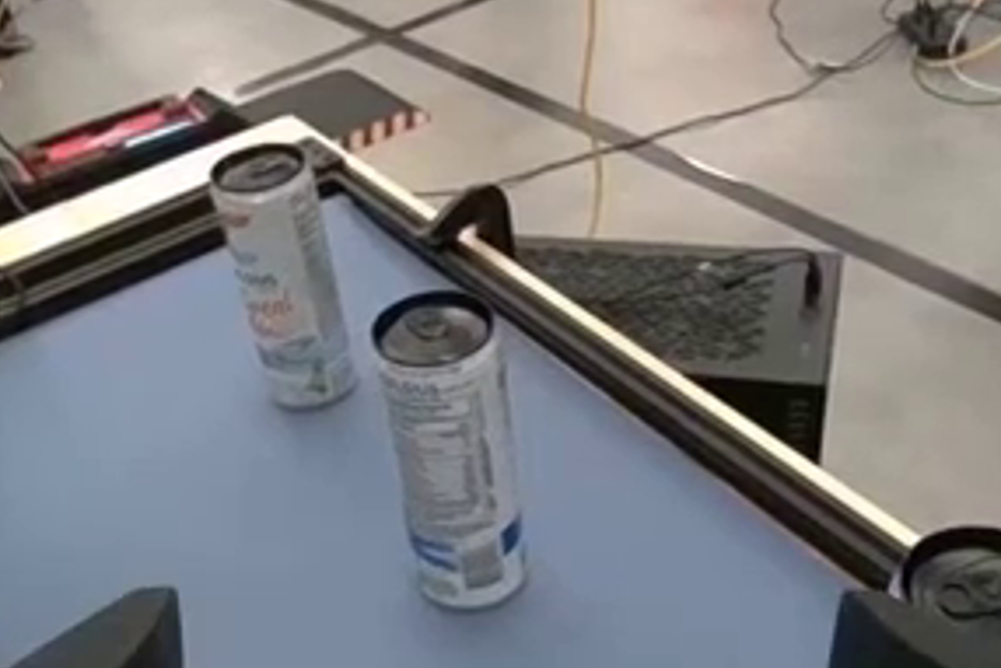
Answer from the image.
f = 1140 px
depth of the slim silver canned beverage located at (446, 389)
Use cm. The slim silver canned beverage located at (446, 389) sits about 48.0 cm away.
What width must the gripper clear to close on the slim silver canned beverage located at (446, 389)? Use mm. About 50 mm.
